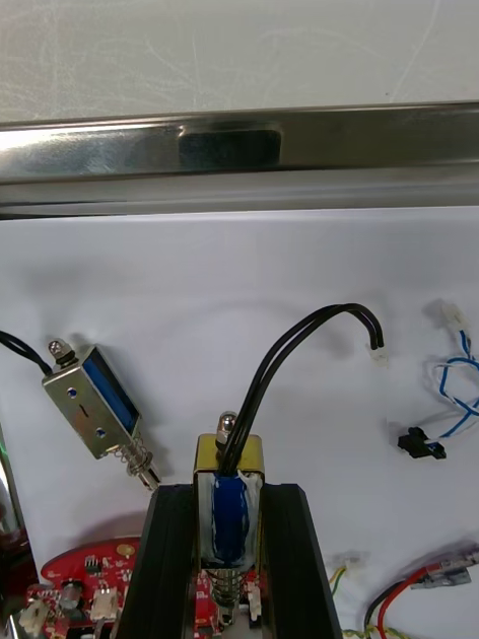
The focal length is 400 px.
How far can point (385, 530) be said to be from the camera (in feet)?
0.502

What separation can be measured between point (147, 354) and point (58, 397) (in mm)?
28

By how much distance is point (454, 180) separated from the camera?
3.96 inches

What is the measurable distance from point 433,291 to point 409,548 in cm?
10.3

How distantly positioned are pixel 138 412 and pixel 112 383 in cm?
1.5

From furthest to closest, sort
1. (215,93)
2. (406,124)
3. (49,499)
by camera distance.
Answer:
(49,499)
(215,93)
(406,124)

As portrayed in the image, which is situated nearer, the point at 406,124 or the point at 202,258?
the point at 406,124

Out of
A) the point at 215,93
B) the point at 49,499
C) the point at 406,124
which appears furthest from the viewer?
the point at 49,499

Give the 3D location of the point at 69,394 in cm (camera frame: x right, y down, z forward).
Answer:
(-4.8, 2.1, 11.2)

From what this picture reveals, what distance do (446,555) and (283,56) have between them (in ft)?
0.604

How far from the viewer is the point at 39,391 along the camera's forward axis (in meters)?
0.129

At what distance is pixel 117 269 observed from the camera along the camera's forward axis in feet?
0.382

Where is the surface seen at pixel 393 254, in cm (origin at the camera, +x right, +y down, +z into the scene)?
(4.6, -1.9, 11.9)

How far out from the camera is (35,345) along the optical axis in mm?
123

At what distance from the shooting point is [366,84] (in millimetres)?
105

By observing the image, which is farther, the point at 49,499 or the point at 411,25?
the point at 49,499

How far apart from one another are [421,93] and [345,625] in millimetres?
200

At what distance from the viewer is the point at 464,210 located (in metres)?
0.115

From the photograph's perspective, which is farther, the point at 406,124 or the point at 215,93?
the point at 215,93

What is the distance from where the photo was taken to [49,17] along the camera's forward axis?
0.097m

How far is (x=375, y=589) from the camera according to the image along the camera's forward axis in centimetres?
16.3

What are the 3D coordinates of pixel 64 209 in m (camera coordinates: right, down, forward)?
(-0.048, -0.030, 0.107)

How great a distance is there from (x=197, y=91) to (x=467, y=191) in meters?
0.079
